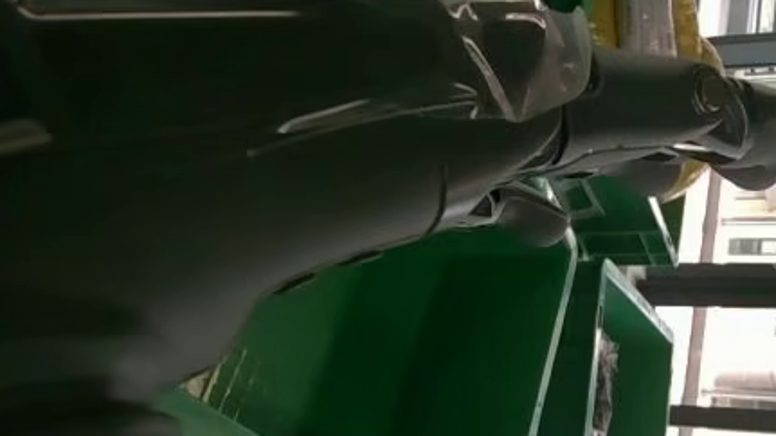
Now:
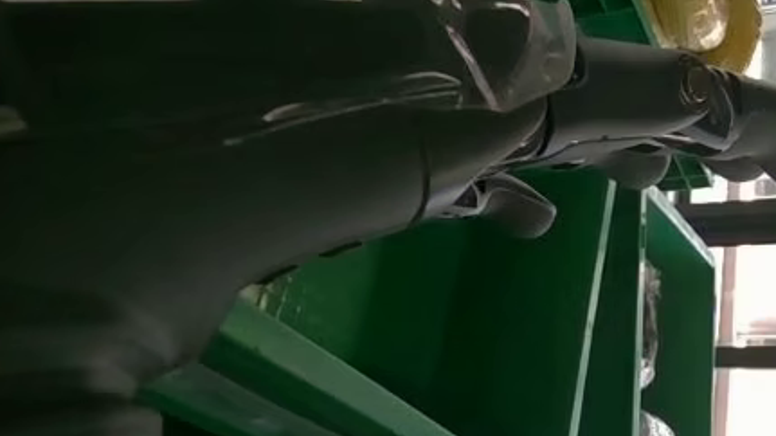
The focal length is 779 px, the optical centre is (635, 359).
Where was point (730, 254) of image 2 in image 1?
[699, 314]
